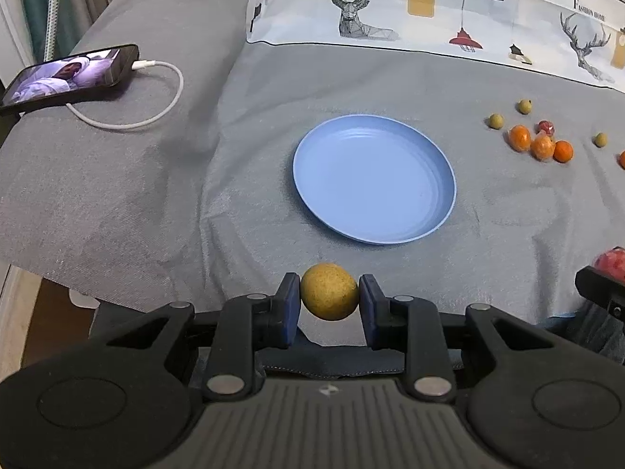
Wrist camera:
Q1. If the phone at [69, 76]'s image x-coordinate (increasing rightward) were mistakenly reported using the round yellow fruit at [330, 291]'s, would the value be too large or too small?
A1. too large

Q2. To shift the view from the round yellow fruit at [330, 291] toward the phone at [69, 76], should the camera pan left or right?
A2. left

